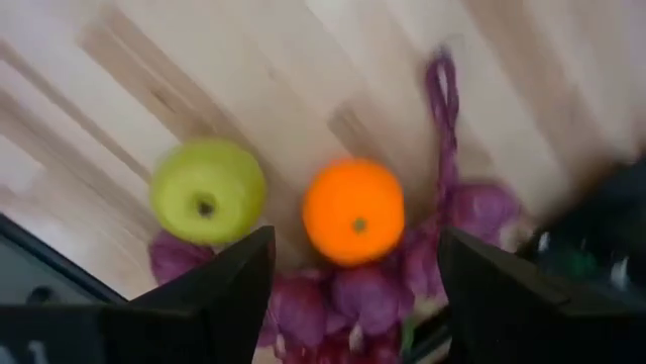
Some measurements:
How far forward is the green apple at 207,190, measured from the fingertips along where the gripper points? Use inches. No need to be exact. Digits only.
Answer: 3
